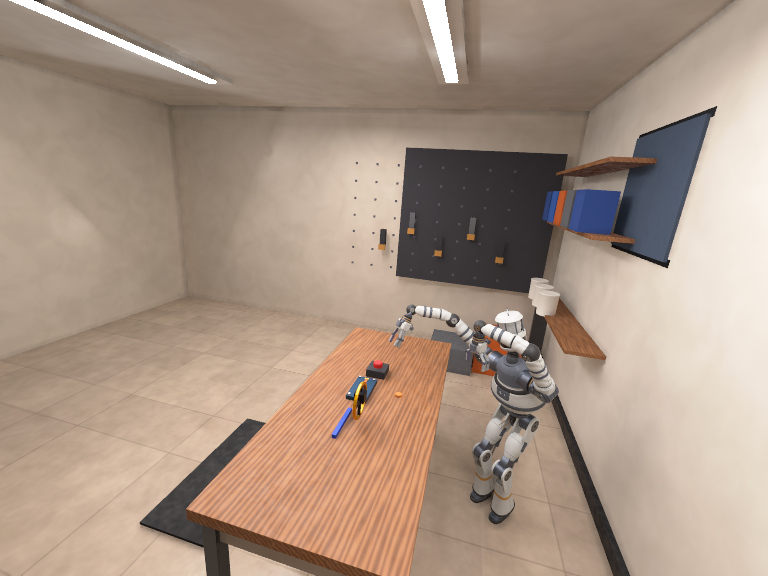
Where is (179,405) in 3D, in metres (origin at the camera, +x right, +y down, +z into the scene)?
(-1.831, 1.052, 3.063)

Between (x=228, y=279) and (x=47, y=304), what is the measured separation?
213.8 cm

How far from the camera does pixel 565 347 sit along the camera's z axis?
2.585 metres

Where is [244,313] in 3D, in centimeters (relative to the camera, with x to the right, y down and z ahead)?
(-214.9, 39.3, 527.2)

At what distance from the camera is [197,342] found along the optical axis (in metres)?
4.246

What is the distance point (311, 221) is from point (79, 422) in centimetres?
329.8

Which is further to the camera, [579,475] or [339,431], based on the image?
[579,475]

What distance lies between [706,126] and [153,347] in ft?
16.900

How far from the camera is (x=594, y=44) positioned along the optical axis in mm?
2184

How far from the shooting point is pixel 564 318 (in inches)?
127.13

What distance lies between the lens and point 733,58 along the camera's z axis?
1585mm

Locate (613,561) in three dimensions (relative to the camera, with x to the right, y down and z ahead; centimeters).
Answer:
(129.3, 154.1, 192.8)

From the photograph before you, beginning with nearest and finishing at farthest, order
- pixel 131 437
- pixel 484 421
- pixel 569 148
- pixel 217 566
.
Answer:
pixel 217 566, pixel 131 437, pixel 484 421, pixel 569 148

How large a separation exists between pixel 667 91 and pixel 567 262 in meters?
1.925

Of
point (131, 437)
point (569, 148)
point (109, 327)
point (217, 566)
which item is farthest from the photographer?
point (109, 327)

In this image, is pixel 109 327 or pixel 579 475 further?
pixel 109 327

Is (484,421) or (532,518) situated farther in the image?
(484,421)

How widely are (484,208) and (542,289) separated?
49.74 inches

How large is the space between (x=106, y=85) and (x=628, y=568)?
6573 mm

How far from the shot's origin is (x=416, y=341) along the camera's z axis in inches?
106.08

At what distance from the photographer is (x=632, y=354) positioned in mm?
2119

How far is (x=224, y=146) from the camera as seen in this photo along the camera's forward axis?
498.8cm

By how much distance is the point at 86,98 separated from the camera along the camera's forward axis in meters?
3.997
